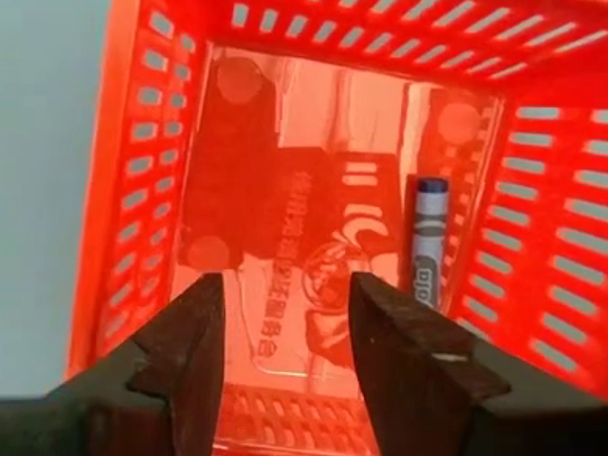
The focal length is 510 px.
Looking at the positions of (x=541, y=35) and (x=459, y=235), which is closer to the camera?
(x=541, y=35)

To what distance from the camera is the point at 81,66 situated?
12.9 centimetres

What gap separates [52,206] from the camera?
0.447ft

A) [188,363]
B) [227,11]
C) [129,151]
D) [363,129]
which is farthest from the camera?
[363,129]

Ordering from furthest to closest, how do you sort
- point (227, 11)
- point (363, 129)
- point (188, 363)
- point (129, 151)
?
point (363, 129) > point (227, 11) > point (129, 151) > point (188, 363)

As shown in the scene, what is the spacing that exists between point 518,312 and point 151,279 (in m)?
0.095

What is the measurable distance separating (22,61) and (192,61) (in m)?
0.048

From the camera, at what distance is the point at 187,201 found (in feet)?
0.460

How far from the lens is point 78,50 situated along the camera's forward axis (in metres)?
0.128

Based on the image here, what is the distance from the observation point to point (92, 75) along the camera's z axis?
0.130 meters

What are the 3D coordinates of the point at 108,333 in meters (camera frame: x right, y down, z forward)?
(-0.039, 0.021, 0.099)

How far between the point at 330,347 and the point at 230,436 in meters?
0.041

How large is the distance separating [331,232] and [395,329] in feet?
0.207

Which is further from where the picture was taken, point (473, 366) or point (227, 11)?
point (227, 11)

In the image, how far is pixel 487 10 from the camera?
4.00 inches

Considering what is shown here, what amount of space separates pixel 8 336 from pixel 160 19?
0.351ft

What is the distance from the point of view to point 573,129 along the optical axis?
0.420ft

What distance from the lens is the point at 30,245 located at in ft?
0.452

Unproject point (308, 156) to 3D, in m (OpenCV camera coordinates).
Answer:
(0.001, -0.020, 0.143)

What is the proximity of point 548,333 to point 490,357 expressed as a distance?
0.066m

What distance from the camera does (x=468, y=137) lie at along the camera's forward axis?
14.9 centimetres

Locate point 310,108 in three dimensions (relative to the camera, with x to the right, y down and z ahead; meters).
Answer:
(0.001, -0.033, 0.140)

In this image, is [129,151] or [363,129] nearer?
[129,151]
